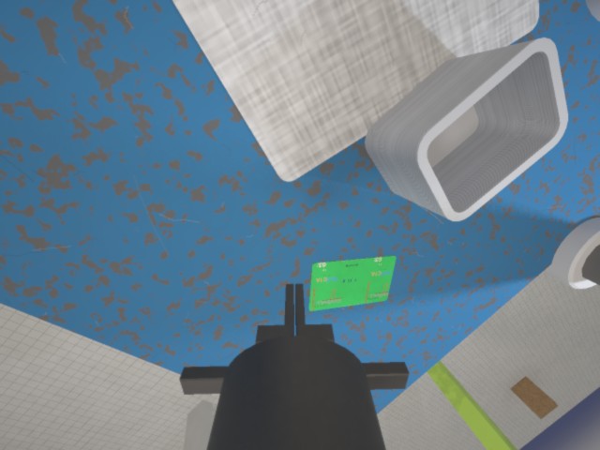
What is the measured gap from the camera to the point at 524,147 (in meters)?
0.179

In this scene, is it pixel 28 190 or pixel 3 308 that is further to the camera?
pixel 3 308

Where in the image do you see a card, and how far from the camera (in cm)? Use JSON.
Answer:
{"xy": [351, 282], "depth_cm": 25.7}

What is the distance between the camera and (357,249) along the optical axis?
24.4 centimetres

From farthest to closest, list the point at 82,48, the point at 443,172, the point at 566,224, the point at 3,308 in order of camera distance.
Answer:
the point at 3,308 > the point at 566,224 > the point at 443,172 > the point at 82,48

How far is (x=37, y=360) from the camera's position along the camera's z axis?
108.6cm

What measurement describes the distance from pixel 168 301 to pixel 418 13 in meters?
0.281

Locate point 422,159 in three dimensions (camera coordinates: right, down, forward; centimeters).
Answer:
(7.0, -3.7, 15.1)

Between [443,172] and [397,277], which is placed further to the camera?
[397,277]

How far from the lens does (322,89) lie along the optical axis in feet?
0.597

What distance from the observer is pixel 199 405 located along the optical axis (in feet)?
4.568

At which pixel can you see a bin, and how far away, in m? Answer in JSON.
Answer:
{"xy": [477, 134], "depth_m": 0.218}

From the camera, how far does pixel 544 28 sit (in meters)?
0.207

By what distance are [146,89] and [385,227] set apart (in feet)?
0.682

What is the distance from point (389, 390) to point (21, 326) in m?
1.377

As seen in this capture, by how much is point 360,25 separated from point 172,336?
278 mm

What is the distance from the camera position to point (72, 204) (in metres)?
0.172

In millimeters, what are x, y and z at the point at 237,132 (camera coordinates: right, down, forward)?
(-43, -63, 180)

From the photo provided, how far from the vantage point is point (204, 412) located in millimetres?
1353
